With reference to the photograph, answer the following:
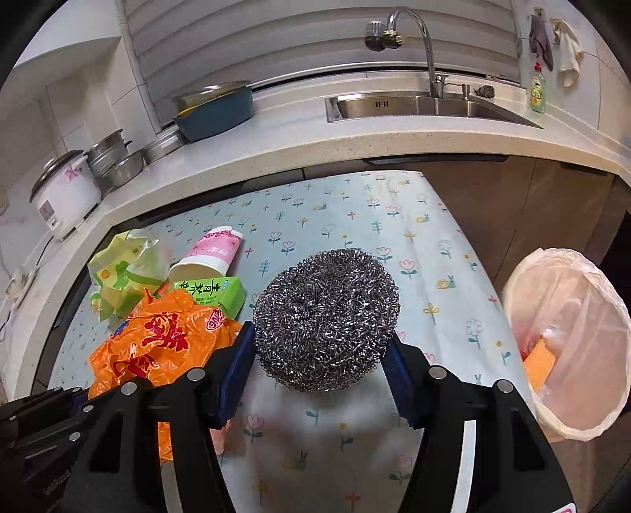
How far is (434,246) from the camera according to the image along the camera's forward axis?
0.237 metres

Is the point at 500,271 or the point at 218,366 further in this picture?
the point at 500,271

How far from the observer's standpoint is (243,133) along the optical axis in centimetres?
51.8

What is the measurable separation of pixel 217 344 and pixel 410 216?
250 mm

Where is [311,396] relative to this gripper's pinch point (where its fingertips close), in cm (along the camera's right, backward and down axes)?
(-0.5, -3.2, 6.0)

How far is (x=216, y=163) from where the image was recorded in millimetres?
389

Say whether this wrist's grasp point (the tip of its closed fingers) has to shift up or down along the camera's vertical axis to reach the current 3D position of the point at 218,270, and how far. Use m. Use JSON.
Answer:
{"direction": "up", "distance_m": 0.031}

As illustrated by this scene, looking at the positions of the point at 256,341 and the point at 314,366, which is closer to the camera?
the point at 314,366

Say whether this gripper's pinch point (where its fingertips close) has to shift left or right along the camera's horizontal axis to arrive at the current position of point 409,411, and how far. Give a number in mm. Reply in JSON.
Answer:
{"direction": "right", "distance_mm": 29}

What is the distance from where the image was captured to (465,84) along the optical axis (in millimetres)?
562

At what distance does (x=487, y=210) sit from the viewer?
0.440 metres

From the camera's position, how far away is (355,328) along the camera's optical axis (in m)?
0.088

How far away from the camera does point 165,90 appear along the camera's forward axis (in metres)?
0.688

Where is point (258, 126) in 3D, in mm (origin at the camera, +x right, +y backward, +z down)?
(-148, -540, -352)

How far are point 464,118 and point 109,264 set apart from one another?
2.226ft

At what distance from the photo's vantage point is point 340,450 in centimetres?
12.9

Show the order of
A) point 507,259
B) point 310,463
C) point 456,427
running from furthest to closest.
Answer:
1. point 507,259
2. point 310,463
3. point 456,427

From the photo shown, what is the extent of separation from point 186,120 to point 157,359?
732mm

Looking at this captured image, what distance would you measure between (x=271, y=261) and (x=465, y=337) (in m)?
0.212

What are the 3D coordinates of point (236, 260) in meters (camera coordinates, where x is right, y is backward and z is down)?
(-0.099, -0.290, -0.006)

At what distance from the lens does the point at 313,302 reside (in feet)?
0.332

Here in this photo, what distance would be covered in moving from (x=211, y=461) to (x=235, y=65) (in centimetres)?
106.5

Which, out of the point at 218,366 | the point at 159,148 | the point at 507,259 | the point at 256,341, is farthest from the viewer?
the point at 159,148

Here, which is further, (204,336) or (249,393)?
(249,393)

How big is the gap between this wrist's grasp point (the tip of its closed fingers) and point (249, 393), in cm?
9.5

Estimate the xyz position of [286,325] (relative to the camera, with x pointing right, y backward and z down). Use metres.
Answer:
(-0.013, -0.098, 0.025)

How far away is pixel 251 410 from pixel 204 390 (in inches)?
4.58
